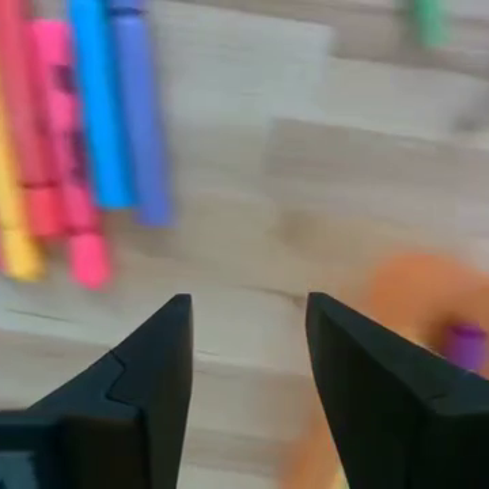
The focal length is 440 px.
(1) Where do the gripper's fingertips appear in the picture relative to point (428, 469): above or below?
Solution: above
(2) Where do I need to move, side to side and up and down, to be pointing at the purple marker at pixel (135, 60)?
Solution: left by 47 millimetres, up by 62 millimetres
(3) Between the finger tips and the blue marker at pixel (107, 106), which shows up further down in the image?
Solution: the finger tips
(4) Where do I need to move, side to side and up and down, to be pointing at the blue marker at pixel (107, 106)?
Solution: left by 60 millimetres, up by 43 millimetres
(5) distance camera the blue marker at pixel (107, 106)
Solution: about 199 millimetres
